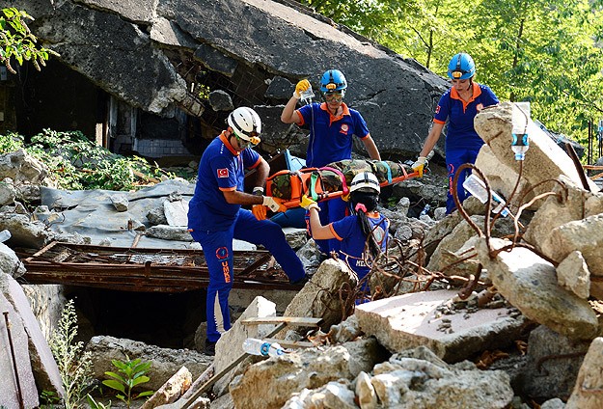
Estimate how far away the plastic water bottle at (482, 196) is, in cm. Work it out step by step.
Opposite edges: (466, 178), (508, 215)
Physical size ≈ 26.5 cm
Size in pixels = √((508 - 466)² + (215 - 178)²) = 56 px
Focal length ≈ 890 px
Distance from the camera = focal length × physical size / size in pixels = 890 × 26.5 / 56 = 421.2 cm
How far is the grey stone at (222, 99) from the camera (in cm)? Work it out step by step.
Opposite edges: (208, 100), (232, 100)
Physical size ≈ 33.9 cm
Size in pixels = 232 - 208 = 24 px
Distance from the camera = focal length × physical size / size in pixels = 890 × 33.9 / 24 = 1257.1 cm
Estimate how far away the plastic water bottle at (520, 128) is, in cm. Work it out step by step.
Opposite edges: (521, 102), (520, 161)
Physical size ≈ 31.3 cm
Size in pixels = √((521 - 520)² + (161 - 102)²) = 59 px
Distance from the camera = focal length × physical size / size in pixels = 890 × 31.3 / 59 = 472.2 cm
